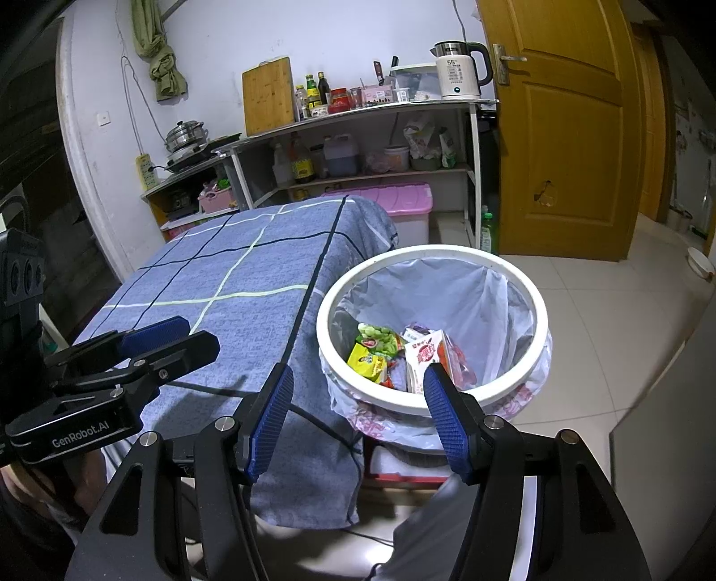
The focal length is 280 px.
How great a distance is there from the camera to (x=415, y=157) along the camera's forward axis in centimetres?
113.1

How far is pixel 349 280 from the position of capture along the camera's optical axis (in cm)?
33.8

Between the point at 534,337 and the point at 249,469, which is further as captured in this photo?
the point at 534,337

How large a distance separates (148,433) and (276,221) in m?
0.540

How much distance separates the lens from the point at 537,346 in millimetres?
199

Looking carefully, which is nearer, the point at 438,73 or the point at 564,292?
the point at 438,73

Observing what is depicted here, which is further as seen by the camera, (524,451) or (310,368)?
(310,368)

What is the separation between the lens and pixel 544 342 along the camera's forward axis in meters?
0.200

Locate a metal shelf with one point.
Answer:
(358, 112)

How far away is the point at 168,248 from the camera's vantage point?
2.088ft

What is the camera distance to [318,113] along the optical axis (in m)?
1.080

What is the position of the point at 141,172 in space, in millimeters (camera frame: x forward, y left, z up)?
(1105, 1245, 747)

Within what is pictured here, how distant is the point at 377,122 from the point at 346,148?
0.781ft

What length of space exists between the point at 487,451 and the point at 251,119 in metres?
1.670

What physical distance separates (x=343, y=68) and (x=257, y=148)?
613 mm

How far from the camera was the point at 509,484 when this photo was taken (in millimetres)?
49

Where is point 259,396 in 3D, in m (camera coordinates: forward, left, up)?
(0.090, 0.034, -0.034)

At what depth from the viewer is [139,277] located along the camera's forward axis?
52.0 centimetres

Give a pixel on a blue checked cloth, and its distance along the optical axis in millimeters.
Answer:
[251, 313], 320 millimeters

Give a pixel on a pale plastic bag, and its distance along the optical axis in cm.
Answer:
[488, 295], 32.4 cm

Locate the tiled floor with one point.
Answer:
(604, 322)
